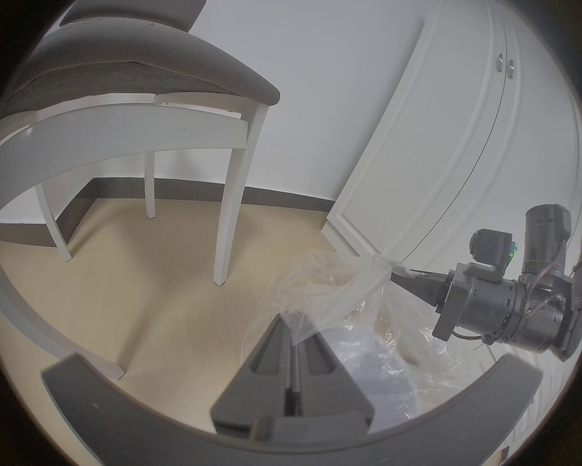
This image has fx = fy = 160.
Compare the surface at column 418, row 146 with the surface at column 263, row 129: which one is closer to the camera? surface at column 418, row 146
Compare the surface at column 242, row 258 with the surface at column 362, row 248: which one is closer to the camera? surface at column 242, row 258
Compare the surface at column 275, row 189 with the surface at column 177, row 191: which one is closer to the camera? surface at column 177, row 191
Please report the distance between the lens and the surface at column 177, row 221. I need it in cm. 49.2
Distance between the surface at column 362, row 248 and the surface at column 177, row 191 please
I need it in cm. 80.6
